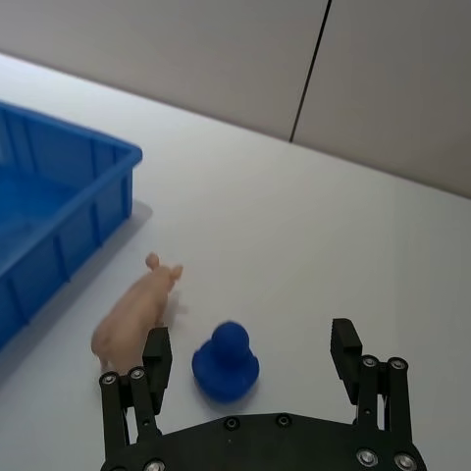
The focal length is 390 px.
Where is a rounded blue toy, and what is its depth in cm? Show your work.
Position in the image: (225, 365)
Opposite edges: (204, 392), (249, 339)
Size in the image = √((249 - 204)² + (392 - 339)²) = 70 px
Real size ≈ 4.6 cm
Depth = focal length × real size / size in the image = 390 × 4.6 / 70 = 25.6 cm
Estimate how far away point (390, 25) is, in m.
0.46
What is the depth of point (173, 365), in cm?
28.2
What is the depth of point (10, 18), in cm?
60.0
